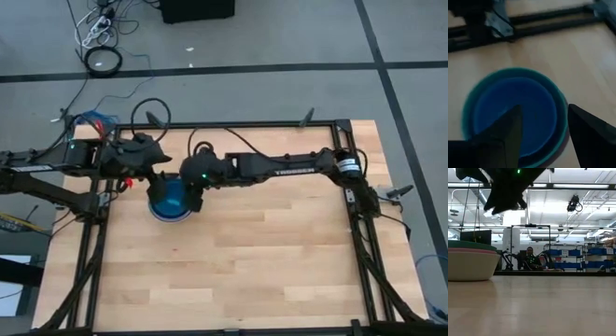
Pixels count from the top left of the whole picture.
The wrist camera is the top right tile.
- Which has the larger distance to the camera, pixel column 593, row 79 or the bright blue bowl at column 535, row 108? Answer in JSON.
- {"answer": "pixel column 593, row 79"}
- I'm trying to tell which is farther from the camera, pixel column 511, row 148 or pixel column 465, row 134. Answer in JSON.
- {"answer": "pixel column 465, row 134"}
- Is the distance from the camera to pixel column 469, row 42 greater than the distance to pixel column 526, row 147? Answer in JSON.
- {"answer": true}
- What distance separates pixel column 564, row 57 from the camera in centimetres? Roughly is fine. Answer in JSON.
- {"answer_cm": 38}
